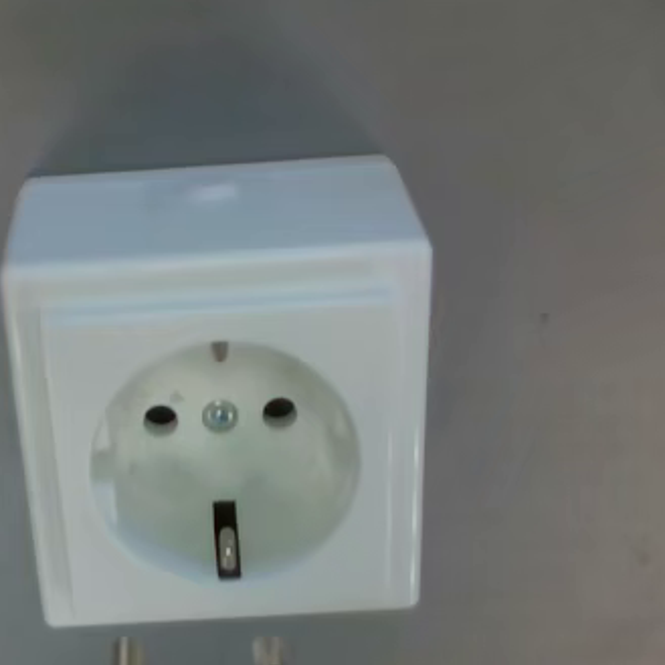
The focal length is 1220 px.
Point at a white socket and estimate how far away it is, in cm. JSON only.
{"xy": [217, 324], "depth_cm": 17.0}
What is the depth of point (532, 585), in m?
0.251
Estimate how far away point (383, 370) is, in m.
0.174
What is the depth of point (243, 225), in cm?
18.1
